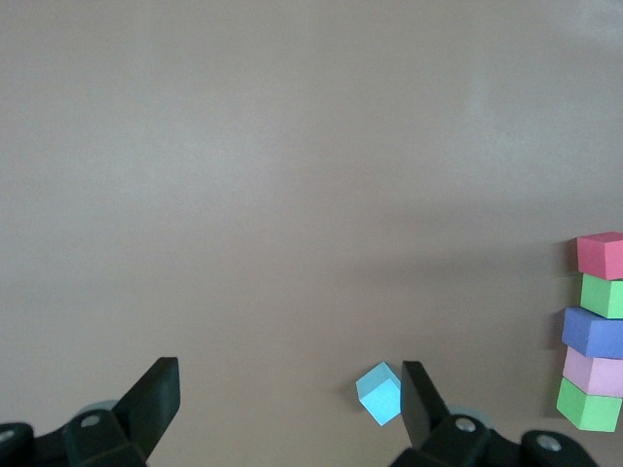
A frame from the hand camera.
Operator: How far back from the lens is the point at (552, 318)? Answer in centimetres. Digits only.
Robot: 64.4
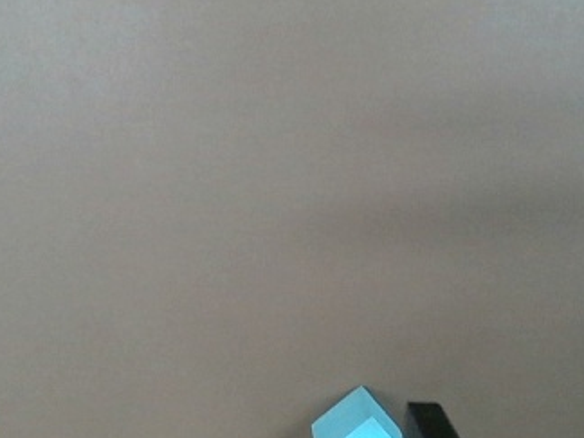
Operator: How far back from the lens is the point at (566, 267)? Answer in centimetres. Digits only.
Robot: 65.8
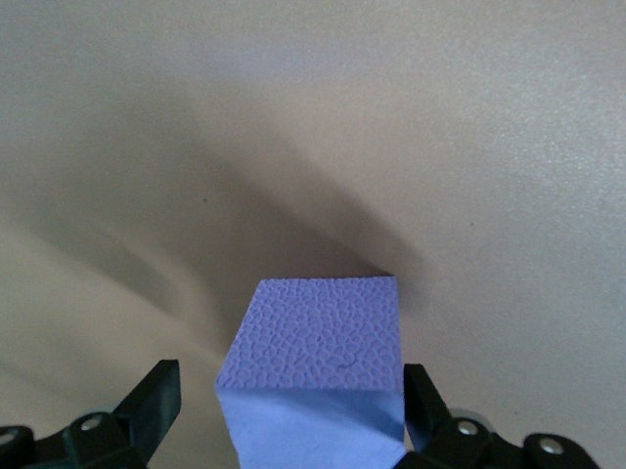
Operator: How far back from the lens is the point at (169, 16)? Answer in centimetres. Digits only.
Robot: 12.5
